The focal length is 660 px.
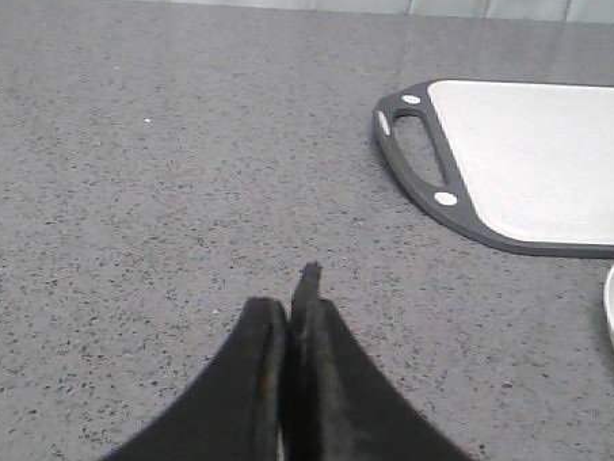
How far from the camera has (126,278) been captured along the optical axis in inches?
15.06

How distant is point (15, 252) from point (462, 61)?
18.35 inches

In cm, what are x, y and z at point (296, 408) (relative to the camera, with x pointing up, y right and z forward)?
(-2.9, -0.2, 10.9)

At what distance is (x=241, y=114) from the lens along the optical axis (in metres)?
0.55

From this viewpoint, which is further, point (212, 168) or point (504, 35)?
point (504, 35)

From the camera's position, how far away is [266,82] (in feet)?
1.97

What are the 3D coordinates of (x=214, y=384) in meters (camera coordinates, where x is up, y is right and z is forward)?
(-0.020, -0.012, 0.090)

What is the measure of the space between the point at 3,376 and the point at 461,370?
0.23 m

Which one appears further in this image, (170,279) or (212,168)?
(212,168)

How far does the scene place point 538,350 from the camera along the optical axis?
361 millimetres

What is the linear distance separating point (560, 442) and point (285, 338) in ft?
0.80

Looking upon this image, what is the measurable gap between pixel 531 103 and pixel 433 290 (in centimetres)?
27.4

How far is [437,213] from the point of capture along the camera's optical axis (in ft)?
1.46

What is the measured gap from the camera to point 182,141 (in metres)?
0.51

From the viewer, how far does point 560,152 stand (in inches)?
20.47

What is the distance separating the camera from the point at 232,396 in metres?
0.09

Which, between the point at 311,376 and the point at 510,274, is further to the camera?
the point at 510,274

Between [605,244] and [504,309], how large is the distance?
0.313 feet

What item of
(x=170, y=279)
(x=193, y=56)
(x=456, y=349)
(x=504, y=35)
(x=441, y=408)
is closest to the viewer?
(x=441, y=408)

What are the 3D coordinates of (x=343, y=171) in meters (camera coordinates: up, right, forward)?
(0.044, 0.027, 0.489)

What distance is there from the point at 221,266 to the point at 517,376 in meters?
0.17

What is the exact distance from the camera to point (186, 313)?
0.36m

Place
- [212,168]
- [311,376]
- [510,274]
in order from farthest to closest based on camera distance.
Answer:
[212,168] > [510,274] > [311,376]
